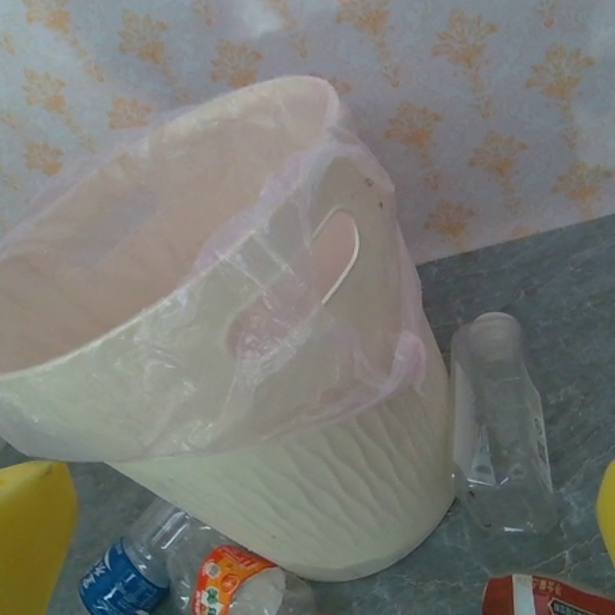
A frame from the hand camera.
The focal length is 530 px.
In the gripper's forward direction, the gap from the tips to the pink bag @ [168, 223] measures 35.6 centimetres.
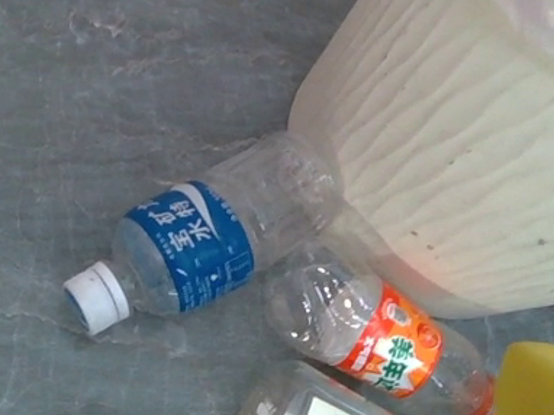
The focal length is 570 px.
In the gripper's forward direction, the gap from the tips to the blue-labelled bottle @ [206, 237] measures 16.9 centimetres.
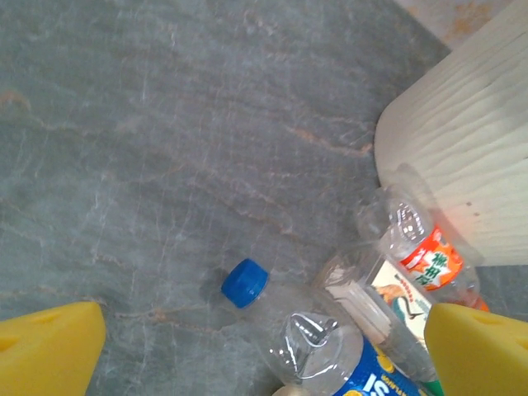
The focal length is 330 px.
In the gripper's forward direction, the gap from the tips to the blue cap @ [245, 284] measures 9.2 centimetres.
